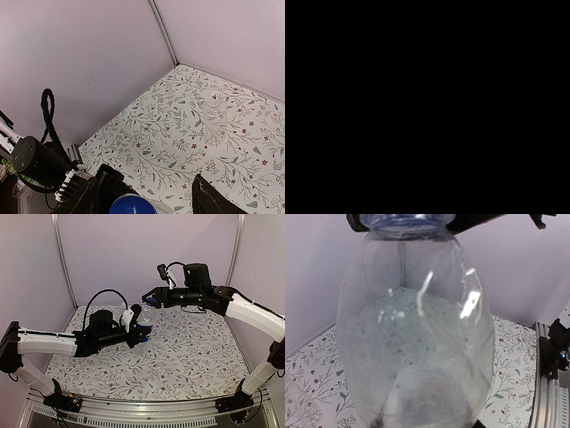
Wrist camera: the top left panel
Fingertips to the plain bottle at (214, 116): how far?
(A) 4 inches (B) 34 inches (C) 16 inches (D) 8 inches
(C) 16 inches
